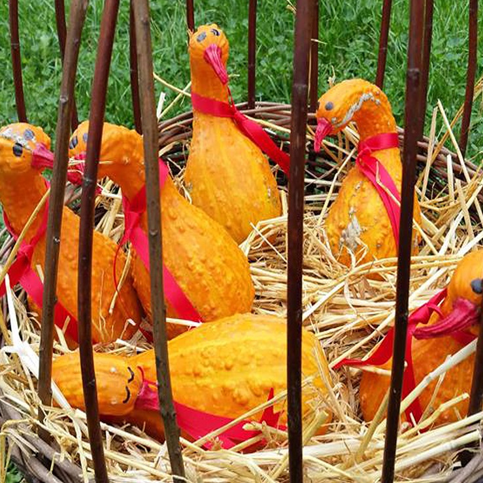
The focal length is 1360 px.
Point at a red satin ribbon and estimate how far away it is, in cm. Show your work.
Location: (142, 249)
Endpoints: (134, 196), (183, 318)
Apparent size = √((183 - 134)² + (318 - 196)²) = 131 px
True size ≈ 11.5 cm
Depth = focal length × true size / apparent size = 1360 × 11.5 / 131 = 119.4 cm
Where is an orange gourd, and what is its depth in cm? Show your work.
Location: (202, 372)
Endpoints: (59, 387), (323, 357)
Apparent size = √((323 - 59)² + (387 - 357)²) = 266 px
True size ≈ 21.4 cm
Depth = focal length × true size / apparent size = 1360 × 21.4 / 266 = 109.4 cm
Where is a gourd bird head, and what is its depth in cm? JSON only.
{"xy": [473, 296], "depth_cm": 103.6}
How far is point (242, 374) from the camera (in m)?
1.09
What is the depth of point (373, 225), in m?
1.28
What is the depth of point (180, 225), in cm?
119.0
